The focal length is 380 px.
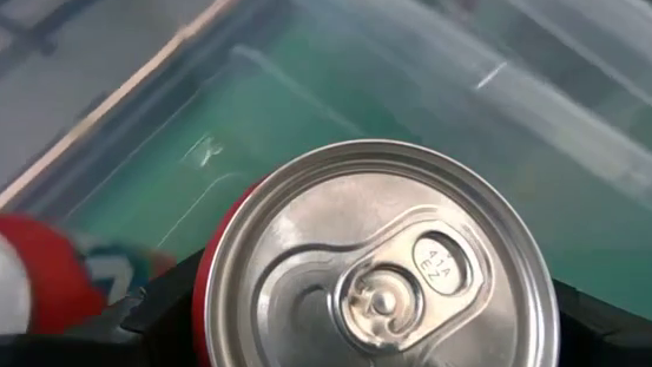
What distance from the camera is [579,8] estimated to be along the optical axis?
0.251 metres

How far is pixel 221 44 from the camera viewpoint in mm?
243

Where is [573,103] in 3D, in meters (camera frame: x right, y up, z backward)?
(0.148, 0.048, -0.233)

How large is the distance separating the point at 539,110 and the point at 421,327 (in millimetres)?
213

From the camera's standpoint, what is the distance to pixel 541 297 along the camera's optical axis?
0.213 feet

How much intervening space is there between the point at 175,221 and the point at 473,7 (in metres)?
0.228

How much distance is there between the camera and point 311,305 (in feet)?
0.211

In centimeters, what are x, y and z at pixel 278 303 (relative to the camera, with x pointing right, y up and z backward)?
(-0.8, -2.0, -6.4)

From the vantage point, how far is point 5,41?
0.246 meters

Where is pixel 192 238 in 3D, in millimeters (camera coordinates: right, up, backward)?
(-74, -31, -208)

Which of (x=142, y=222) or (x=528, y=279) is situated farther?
(x=142, y=222)

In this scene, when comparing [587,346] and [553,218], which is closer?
[587,346]

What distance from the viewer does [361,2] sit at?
25.2 centimetres

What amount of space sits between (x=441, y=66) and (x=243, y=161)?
134mm

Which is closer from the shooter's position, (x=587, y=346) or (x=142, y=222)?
(x=587, y=346)

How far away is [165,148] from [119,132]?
31 mm

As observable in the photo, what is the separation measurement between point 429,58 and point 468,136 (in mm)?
55

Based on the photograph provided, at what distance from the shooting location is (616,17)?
0.250m

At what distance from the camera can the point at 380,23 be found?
24.8cm

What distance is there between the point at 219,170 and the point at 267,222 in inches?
6.27

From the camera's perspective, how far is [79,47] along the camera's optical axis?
24.5 cm
